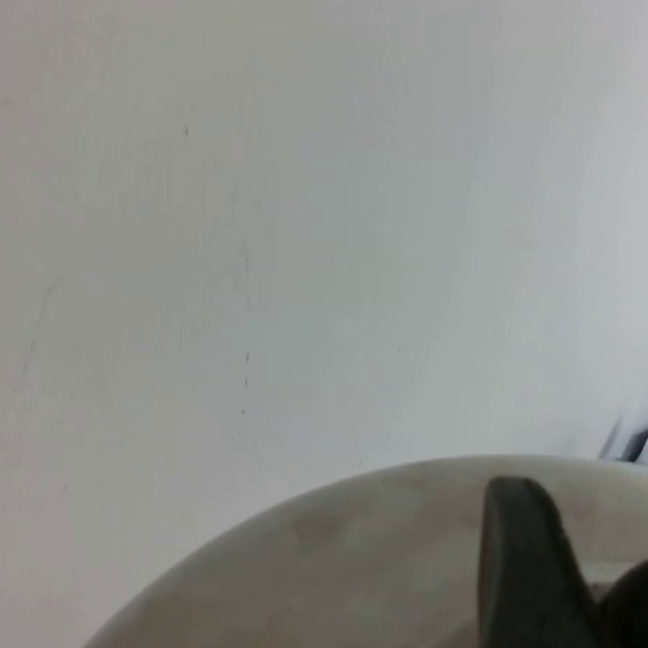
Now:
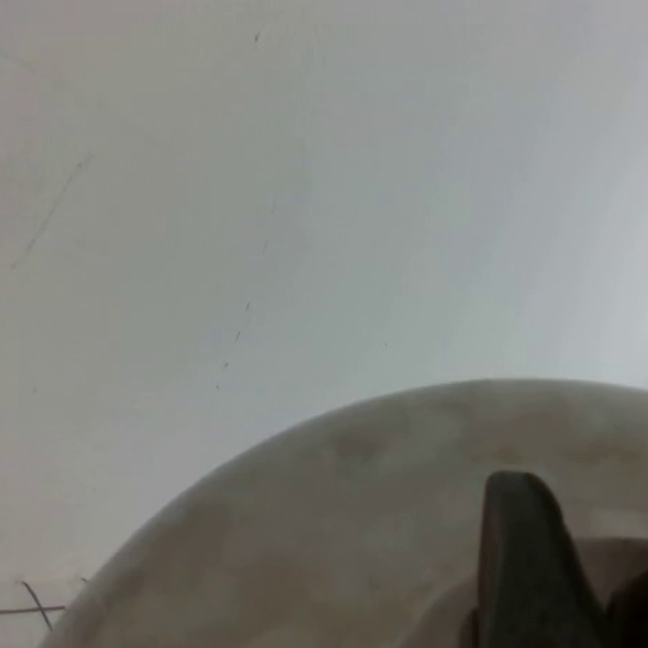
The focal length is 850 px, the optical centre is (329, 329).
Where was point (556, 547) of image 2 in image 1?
on the gripper
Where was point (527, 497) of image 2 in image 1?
on the gripper
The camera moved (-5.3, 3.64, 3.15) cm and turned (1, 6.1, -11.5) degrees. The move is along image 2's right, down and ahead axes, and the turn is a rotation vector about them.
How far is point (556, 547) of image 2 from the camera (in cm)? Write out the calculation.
Same point in image 1: it moves with the camera, so can't triangulate
Depth by eye: about 9.1 cm
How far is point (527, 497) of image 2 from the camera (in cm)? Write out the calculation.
Same point in image 1: it moves with the camera, so can't triangulate
Depth by eye: about 10.4 cm
